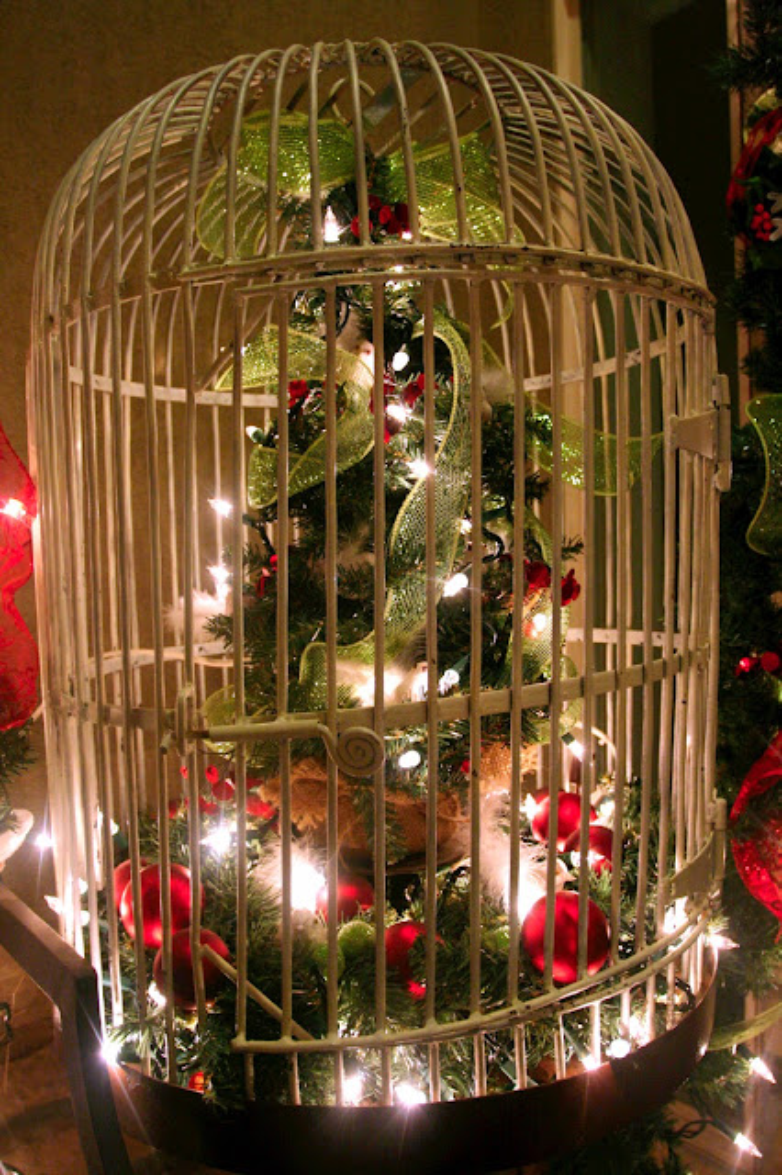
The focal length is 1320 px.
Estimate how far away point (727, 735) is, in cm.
119.3
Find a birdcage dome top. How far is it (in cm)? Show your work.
Pixel: (351, 133)
Edges: (65, 182), (665, 171)
Apparent size = √((665 - 65)² + (182 - 171)²) = 600 px
Physical size ≈ 44.0 cm
Distance = focal length × physical size / apparent size = 1320 × 44.0 / 600 = 96.8 cm
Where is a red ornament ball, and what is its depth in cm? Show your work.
Pixel: (155, 904)
Edges: (131, 937), (189, 871)
Apparent size = √((189 - 131)² + (937 - 871)²) = 88 px
Physical size ≈ 6.5 cm
Distance = focal length × physical size / apparent size = 1320 × 6.5 / 88 = 97.5 cm
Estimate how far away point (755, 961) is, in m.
1.199
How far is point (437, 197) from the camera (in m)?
0.965
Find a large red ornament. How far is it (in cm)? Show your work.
Pixel: (566, 937)
Edges: (527, 915), (604, 961)
Apparent size = √((604 - 527)² + (961 - 915)²) = 90 px
Physical size ≈ 6.3 cm
Distance = focal length × physical size / apparent size = 1320 × 6.3 / 90 = 92.4 cm
